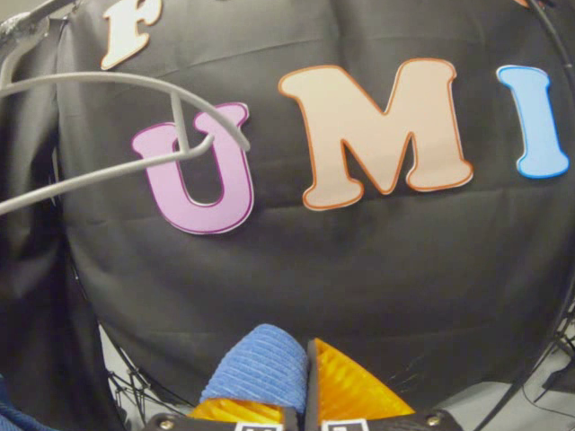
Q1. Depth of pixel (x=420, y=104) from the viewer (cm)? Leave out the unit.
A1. 46.8

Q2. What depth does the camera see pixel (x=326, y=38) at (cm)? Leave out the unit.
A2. 47.1

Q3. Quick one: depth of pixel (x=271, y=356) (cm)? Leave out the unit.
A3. 10.4

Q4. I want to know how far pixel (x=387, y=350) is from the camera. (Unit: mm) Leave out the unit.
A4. 598

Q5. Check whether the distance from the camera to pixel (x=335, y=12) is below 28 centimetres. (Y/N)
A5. N

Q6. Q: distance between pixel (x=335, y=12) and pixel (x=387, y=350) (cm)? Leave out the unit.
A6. 88.4

